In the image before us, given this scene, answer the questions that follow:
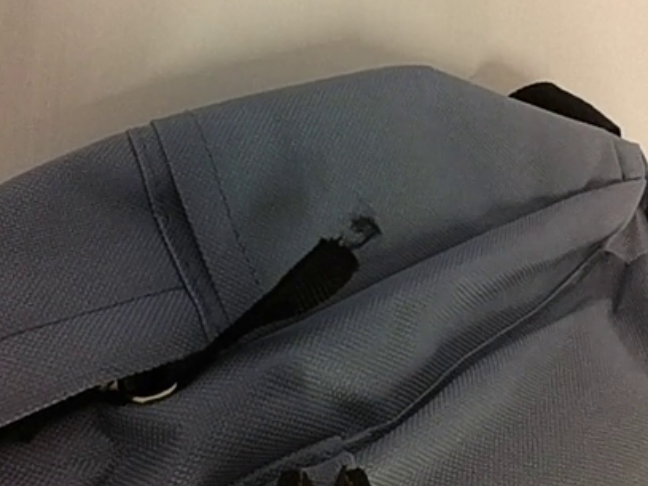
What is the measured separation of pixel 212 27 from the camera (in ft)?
0.521

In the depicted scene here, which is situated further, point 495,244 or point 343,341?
point 495,244

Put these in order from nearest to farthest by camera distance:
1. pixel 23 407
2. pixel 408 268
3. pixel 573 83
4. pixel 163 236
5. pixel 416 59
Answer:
1. pixel 23 407
2. pixel 163 236
3. pixel 408 268
4. pixel 416 59
5. pixel 573 83

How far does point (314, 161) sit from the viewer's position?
0.367 feet

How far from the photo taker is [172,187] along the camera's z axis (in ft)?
0.323

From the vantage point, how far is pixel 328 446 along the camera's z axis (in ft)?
0.324

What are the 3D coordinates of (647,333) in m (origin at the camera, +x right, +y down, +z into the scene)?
(0.110, 0.032, 0.161)

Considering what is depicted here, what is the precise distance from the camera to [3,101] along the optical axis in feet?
0.436

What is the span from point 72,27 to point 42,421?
0.113 metres

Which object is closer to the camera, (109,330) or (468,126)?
(109,330)

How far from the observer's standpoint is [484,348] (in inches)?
4.89

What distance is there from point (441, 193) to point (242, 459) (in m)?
0.075

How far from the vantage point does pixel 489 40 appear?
21.2cm

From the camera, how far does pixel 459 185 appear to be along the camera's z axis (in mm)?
129

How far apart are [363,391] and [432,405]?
0.018m

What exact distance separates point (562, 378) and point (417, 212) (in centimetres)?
6.0

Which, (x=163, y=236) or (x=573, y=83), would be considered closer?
(x=163, y=236)

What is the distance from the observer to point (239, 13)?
0.162 m

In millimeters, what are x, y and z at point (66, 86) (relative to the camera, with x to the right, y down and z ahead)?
(-75, -44, 141)

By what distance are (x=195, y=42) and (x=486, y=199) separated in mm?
99

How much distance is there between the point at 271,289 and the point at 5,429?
56 millimetres

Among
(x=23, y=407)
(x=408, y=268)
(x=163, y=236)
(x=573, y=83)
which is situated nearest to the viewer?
(x=23, y=407)

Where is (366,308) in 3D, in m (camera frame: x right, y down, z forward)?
(0.008, 0.013, 0.107)
